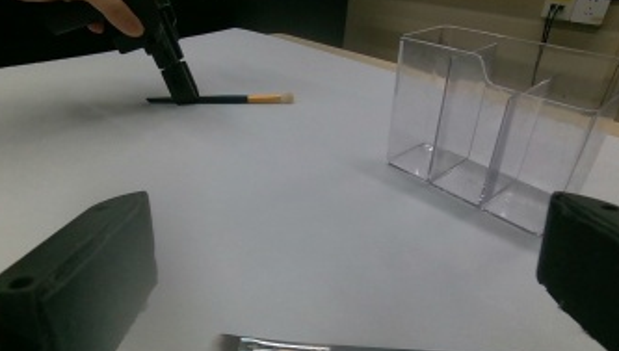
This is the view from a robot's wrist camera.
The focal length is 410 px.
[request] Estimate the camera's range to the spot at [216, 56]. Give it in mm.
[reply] 585
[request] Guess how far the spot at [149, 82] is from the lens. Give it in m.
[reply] 0.483
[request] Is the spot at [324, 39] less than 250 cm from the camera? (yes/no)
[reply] Yes
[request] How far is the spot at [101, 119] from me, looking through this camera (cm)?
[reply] 39.1
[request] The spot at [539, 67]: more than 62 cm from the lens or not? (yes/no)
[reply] No
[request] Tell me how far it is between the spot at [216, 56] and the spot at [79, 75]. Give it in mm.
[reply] 181
